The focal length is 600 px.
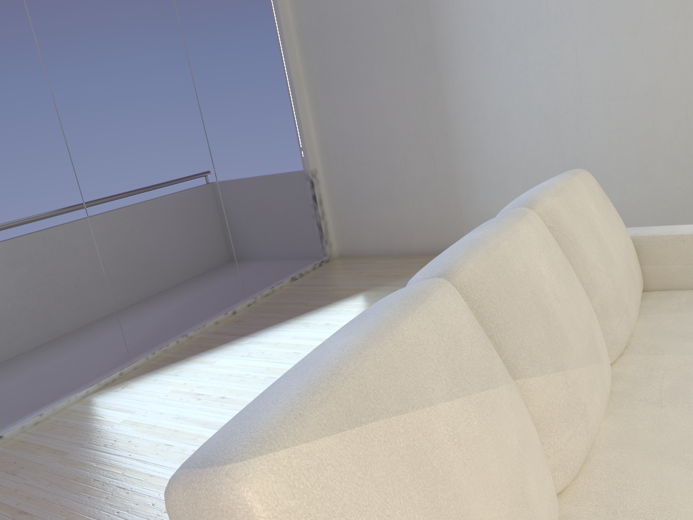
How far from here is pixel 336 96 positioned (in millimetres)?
4646

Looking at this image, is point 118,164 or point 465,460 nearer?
point 465,460

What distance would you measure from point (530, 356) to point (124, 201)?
9.18ft

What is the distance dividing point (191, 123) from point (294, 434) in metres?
3.43

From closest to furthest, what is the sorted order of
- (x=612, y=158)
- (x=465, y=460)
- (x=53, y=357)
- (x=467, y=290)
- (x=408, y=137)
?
(x=465, y=460), (x=467, y=290), (x=53, y=357), (x=612, y=158), (x=408, y=137)

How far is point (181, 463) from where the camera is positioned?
231 centimetres

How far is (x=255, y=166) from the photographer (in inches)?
170

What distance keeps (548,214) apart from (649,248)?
0.70 meters

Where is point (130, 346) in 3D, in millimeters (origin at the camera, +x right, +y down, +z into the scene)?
(-1226, 491, 3413)

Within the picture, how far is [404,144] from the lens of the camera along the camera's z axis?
4468mm

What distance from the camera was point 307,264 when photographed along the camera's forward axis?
481 centimetres

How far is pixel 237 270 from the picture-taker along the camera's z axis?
4.14m

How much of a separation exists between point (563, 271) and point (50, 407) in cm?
262

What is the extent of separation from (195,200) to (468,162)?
6.24 ft

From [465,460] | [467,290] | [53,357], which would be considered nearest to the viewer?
[465,460]

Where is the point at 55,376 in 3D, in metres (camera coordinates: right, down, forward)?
(-1.47, 0.59, 3.04)

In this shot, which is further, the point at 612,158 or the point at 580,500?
the point at 612,158

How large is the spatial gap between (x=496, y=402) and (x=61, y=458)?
220cm

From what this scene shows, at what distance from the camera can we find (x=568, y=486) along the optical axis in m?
1.21

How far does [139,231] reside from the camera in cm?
348

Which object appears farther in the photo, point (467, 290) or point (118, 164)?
point (118, 164)

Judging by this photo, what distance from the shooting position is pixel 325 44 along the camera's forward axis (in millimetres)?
4560

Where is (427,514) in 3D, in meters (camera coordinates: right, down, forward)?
(0.10, 0.33, 0.77)
